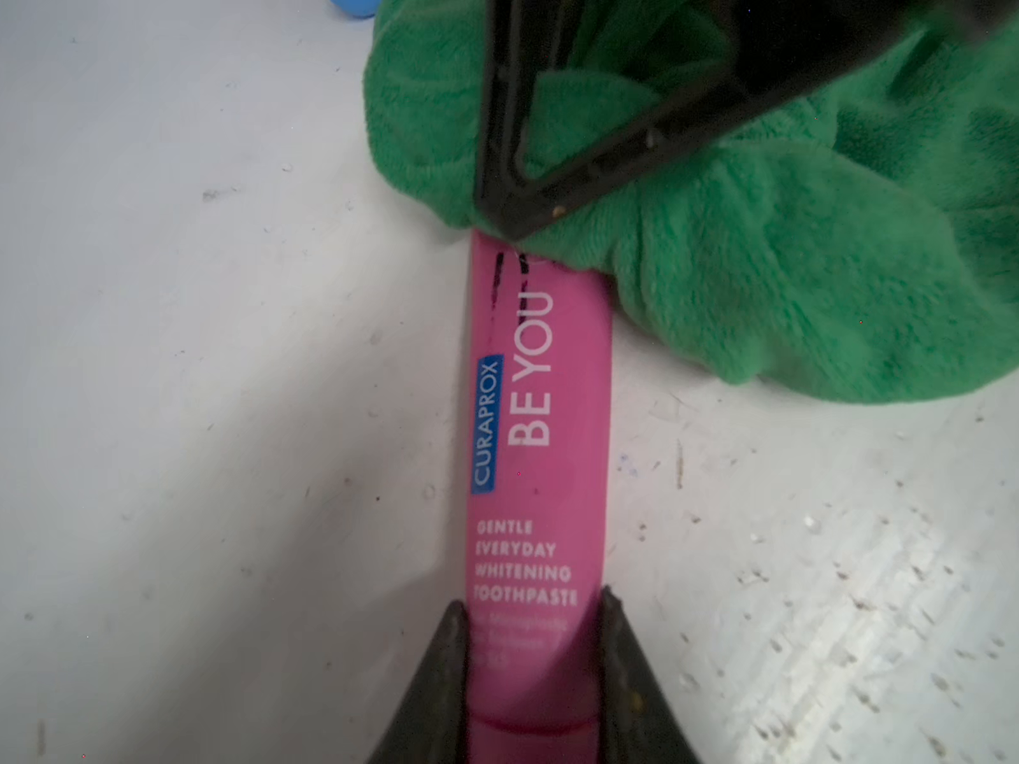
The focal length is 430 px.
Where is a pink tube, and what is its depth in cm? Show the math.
Location: (541, 309)
Edge pixels: (468, 498), (605, 501)
Size in the image = √((605 − 468)² + (501 − 498)²) = 137 px
Physical size ≈ 3.0 cm
Depth = focal length × physical size ÷ size in the image = 430 × 3.0 ÷ 137 = 9.4 cm
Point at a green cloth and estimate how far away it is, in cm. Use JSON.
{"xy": [880, 245], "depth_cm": 8.1}
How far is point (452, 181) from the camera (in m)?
0.106
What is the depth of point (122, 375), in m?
0.145
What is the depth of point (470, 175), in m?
0.103
